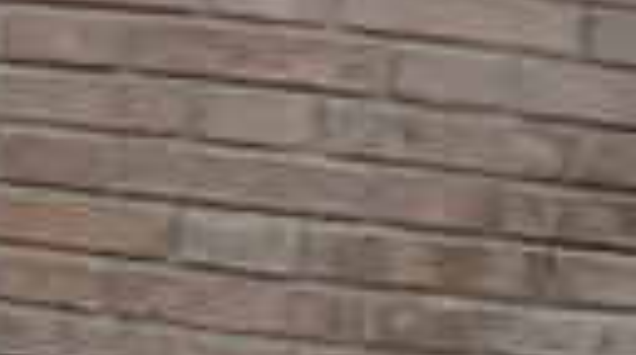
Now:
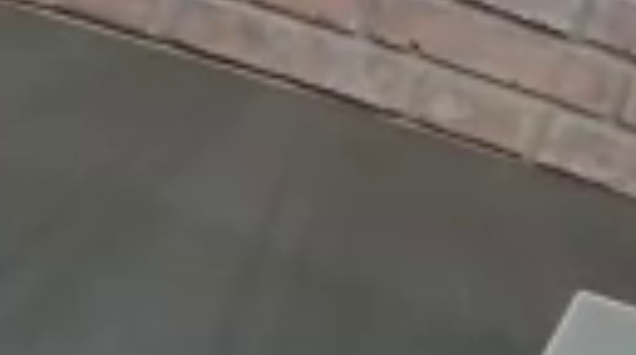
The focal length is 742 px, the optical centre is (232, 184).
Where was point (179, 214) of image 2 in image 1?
out of view
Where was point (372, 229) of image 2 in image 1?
out of view
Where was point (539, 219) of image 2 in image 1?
out of view
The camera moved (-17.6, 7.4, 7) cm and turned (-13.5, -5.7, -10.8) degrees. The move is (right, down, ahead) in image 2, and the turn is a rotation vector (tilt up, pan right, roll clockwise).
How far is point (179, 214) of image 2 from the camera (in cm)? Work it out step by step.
Match in image 1: out of view, so can't triangulate
Depth by eye ≈ 35.5 cm
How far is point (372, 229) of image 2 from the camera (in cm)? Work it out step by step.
Match in image 1: out of view, so can't triangulate
Depth by eye ≈ 40.3 cm
